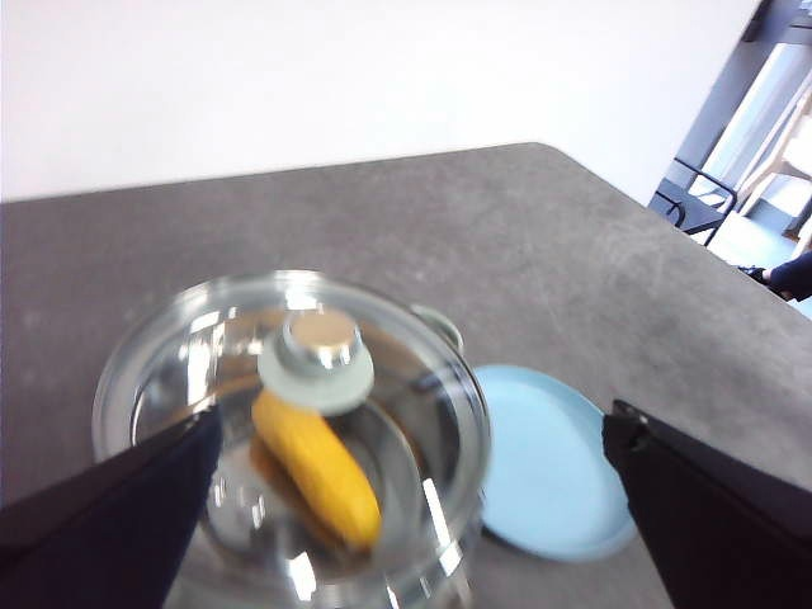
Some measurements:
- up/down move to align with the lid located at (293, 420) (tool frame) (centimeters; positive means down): 15
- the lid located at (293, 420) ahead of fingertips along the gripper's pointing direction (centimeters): 24
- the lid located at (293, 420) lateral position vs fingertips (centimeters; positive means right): -9
